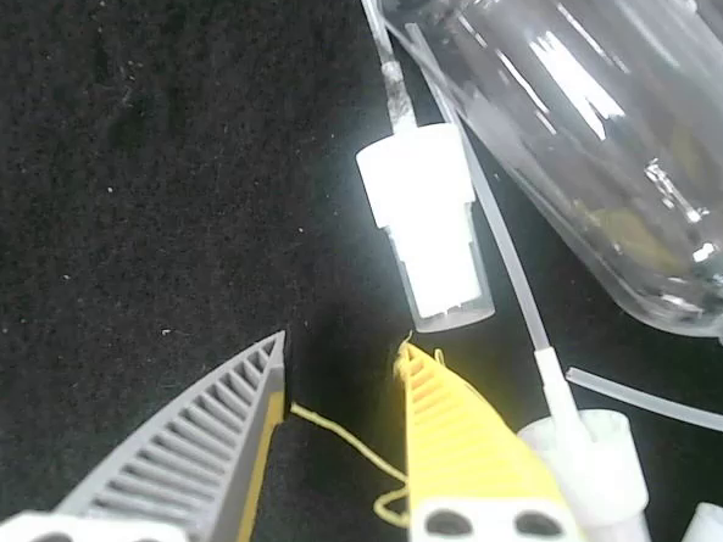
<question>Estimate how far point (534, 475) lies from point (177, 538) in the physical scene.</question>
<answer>around 5.3 centimetres</answer>
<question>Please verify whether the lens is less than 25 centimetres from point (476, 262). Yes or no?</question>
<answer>yes</answer>
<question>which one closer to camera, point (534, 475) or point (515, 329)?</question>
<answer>point (534, 475)</answer>
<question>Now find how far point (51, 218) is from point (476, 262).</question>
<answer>around 10.8 centimetres</answer>
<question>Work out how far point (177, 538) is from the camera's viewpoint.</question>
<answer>around 6.9 centimetres</answer>
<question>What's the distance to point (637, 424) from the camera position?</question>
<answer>around 12.8 centimetres</answer>
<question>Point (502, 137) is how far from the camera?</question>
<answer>around 13.2 centimetres</answer>
